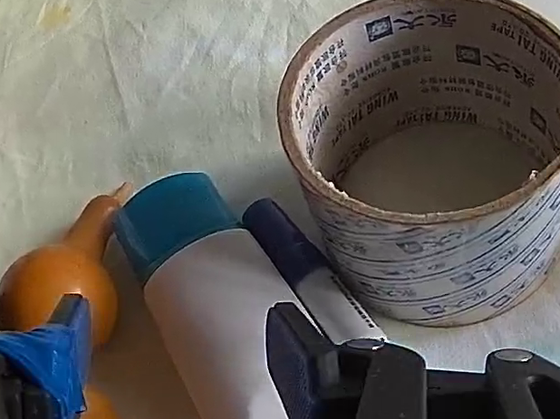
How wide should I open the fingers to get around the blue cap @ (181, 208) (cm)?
3.7 cm.
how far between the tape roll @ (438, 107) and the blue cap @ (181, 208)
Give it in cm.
9.5 cm.
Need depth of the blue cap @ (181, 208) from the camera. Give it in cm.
22.1 cm.
